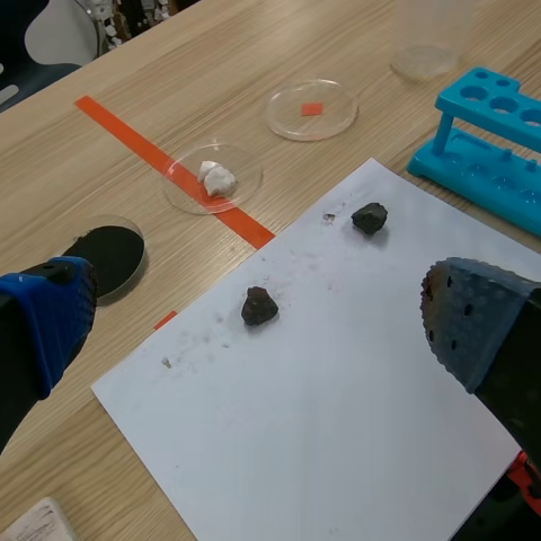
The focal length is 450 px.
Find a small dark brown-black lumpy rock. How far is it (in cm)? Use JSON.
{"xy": [259, 309], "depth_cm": 31.0}
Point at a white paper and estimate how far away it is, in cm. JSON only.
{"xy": [315, 425], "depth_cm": 27.4}
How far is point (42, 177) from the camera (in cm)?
45.6
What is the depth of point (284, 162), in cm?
41.2
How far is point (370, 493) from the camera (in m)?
0.248
